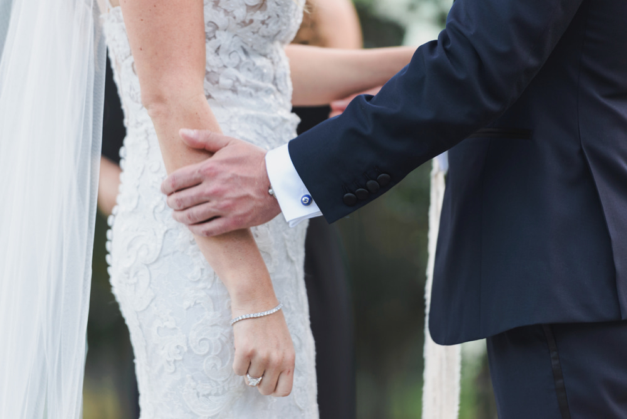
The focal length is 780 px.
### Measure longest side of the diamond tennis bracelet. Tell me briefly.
around 60 millimeters

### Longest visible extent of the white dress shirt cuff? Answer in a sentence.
It measures roughly 85 millimeters.

